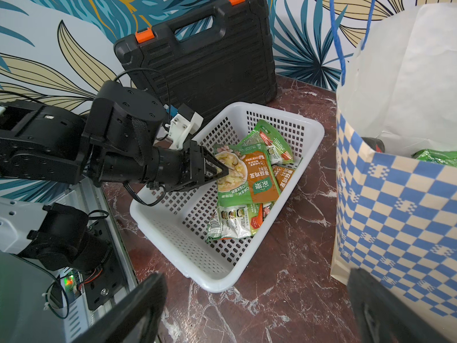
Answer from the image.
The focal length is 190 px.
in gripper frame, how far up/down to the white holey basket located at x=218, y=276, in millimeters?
Shift 172 millimeters down.
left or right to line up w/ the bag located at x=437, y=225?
Right.
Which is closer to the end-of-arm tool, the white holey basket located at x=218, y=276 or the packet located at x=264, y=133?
It's the white holey basket that's closer.
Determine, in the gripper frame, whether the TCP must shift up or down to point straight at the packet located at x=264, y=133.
The gripper should go down.
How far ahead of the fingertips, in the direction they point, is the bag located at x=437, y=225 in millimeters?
Roughly 45 millimeters.
